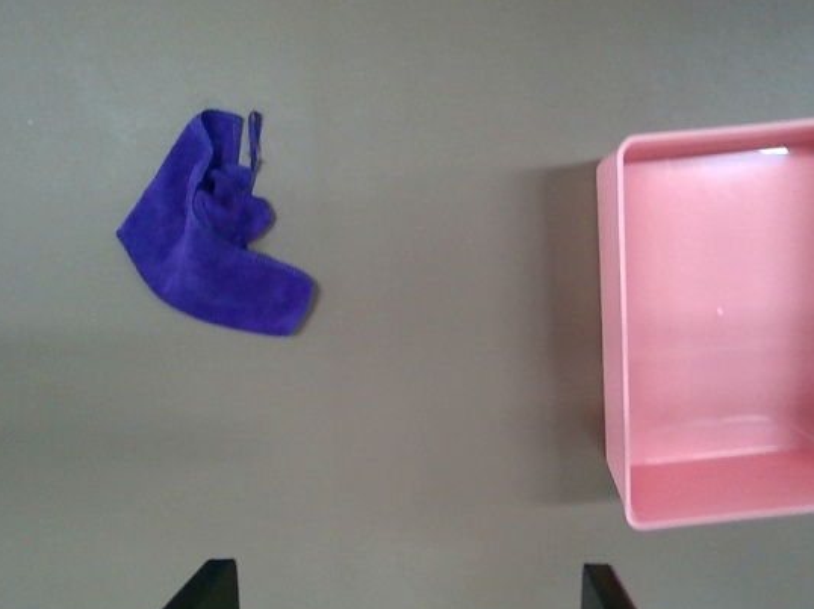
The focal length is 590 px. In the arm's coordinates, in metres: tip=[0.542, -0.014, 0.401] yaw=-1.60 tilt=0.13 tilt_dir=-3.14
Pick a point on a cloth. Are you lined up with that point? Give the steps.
Cloth: pixel (217, 254)
Going straight down, the gripper lands at: (436, 322)
Offset right in the image ≈ -0.189 m
Offset up in the image ≈ 0.068 m
Image right, in the arm's axes = (cos(yaw), sin(yaw)) = (cos(-1.60), sin(-1.60)) = (-0.029, -1.000)
Image up, in the arm's axes = (-sin(yaw), cos(yaw)) = (1.000, -0.029)
Move = offset right * image right + offset up * image up = -0.189 * (-0.029, -1.000) + 0.068 * (1.000, -0.029) = (0.073, 0.187) m
Goal = tip + move = (0.542, -0.014) + (0.073, 0.187) = (0.615, 0.173) m
Distance to move = sqrt(0.073^2 + 0.187^2) = 0.201 m
Lined up (within 0.02 m)? 0.201 >= 0.02, so no
